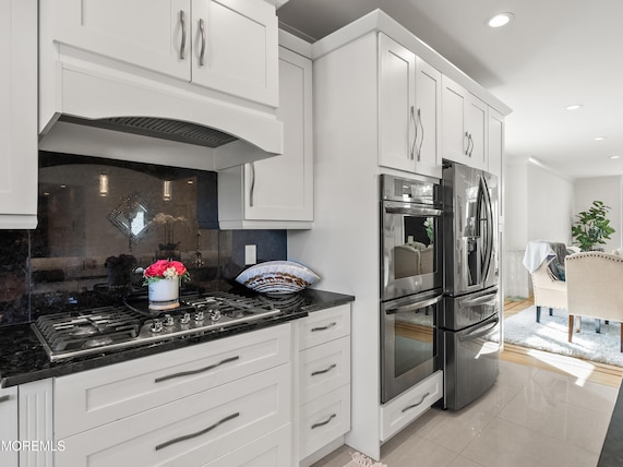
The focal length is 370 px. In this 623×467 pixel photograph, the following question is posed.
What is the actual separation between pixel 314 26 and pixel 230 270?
67.0 inches

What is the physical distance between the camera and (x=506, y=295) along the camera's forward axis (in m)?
6.57

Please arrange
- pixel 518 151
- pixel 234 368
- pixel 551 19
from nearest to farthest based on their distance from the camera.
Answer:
1. pixel 234 368
2. pixel 551 19
3. pixel 518 151

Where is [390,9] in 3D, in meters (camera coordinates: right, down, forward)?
(0.48, -1.37, 2.29)

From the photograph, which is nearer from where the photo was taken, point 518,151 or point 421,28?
point 421,28

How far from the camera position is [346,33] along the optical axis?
2.12 meters

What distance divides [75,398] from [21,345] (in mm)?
320

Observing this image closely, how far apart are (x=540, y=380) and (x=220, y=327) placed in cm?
295

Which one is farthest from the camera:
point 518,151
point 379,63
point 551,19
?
point 518,151

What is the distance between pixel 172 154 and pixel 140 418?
1.29 metres

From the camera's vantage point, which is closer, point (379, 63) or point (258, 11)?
point (258, 11)

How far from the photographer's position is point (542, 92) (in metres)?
3.66

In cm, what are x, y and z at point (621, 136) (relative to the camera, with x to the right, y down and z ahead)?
(437, -136, 535)

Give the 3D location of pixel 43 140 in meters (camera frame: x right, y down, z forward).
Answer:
(-1.15, -0.40, 1.59)

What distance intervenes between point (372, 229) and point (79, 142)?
1.48 meters

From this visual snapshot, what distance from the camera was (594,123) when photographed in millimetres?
4680

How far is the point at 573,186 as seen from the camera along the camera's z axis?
9.31m

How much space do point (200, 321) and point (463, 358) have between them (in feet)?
6.24

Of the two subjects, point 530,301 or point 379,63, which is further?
point 530,301

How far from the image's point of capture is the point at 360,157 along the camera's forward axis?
82.9 inches

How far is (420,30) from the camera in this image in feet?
8.31

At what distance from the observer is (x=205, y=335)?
1393 mm

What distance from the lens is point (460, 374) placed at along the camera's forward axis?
255 centimetres
